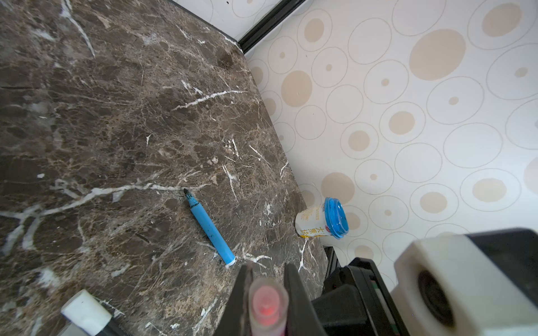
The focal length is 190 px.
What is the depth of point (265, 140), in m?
0.516
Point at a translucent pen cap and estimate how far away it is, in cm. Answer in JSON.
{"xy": [268, 302], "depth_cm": 6.8}
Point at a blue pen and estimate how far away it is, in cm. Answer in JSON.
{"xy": [209, 228], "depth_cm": 26.0}
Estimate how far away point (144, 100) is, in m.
0.258
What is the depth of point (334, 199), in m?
0.475
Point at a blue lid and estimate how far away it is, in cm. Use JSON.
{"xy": [336, 218], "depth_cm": 43.5}
